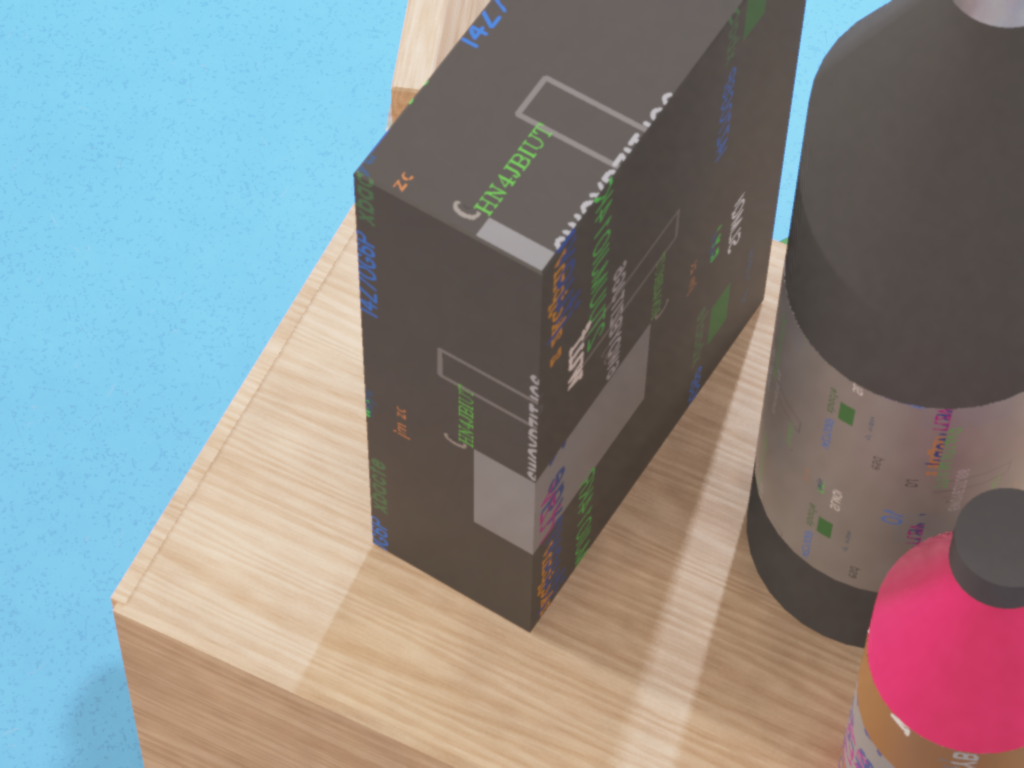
Do you think the point at x=430, y=31 or the box at x=560, y=271 is closer to the camera?
Answer:
the box at x=560, y=271
Give an estimate of the distance between the point at x=430, y=31 and the box at x=560, y=271. I need it in centimeters.
Answer:
31.1cm
Length of the straight line joining the point at x=21, y=359 and the point at x=1010, y=473, in centimeters?
Answer:
78.2cm
What is the depth value of the point at x=782, y=56, in centimeters?
Answer:
101.1cm
what depth is the point at x=21, y=359 at
I need it in centimeters.
Answer:
167.6cm
